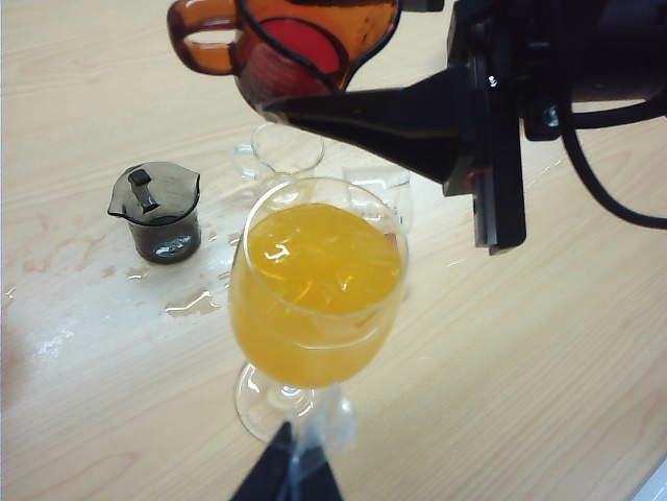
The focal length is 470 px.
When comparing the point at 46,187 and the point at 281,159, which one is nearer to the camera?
the point at 46,187

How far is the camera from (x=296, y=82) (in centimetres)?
18.0

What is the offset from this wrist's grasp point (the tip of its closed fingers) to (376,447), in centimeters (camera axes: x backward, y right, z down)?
(-24.2, 3.4, 10.1)

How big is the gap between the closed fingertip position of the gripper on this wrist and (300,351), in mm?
84

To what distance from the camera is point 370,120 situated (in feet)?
0.563

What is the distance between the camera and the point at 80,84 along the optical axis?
472mm

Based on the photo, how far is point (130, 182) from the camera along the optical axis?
14.20 inches

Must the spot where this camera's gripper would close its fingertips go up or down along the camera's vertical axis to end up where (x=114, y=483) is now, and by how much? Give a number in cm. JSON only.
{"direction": "down", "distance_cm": 10.7}

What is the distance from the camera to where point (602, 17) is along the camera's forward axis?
15.6 cm

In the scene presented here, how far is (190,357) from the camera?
13.69 inches

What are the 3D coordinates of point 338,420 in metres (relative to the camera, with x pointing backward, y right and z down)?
(-0.342, -0.003, 0.121)

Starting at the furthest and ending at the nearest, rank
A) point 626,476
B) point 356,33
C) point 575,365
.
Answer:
point 575,365 > point 626,476 > point 356,33

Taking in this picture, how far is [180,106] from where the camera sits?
0.479 meters

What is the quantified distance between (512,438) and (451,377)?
6.1 cm

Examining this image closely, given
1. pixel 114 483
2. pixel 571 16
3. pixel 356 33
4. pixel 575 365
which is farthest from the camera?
pixel 575 365

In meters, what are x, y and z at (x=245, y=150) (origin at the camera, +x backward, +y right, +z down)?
(-0.463, -0.095, -0.099)

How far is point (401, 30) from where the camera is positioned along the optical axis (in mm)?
619

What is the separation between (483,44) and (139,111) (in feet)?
1.275

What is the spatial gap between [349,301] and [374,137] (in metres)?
0.063

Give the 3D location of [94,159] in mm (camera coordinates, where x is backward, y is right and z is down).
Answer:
(-426, -222, -83)

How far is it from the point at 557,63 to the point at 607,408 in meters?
0.326

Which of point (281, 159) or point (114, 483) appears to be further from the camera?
point (281, 159)

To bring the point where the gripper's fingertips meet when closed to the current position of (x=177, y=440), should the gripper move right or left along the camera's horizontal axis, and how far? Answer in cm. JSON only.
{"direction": "left", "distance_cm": 10.1}

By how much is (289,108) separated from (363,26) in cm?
4.1

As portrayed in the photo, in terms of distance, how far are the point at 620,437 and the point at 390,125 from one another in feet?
1.130

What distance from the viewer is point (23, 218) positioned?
1.259ft
